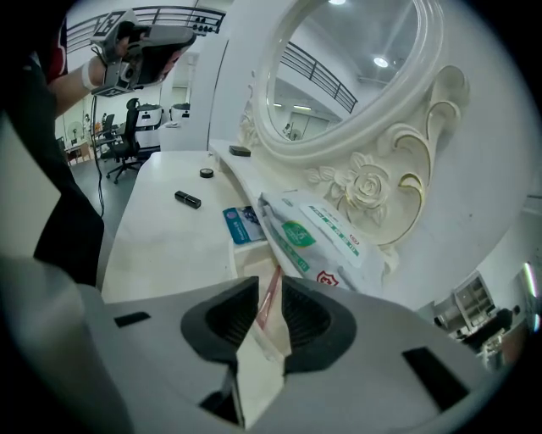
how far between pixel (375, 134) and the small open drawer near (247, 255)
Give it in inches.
10.1 inches
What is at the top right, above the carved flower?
It is a mirror in an ornate white frame.
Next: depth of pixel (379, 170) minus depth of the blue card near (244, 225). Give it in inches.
-6.0 inches
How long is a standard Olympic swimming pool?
50 metres
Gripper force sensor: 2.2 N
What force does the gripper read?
2.2 N
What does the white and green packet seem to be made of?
Soft plastic film
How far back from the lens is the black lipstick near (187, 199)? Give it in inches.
11.0 inches
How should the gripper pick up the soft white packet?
Grip it gently so that the packaging doesn't get crushed or torn.
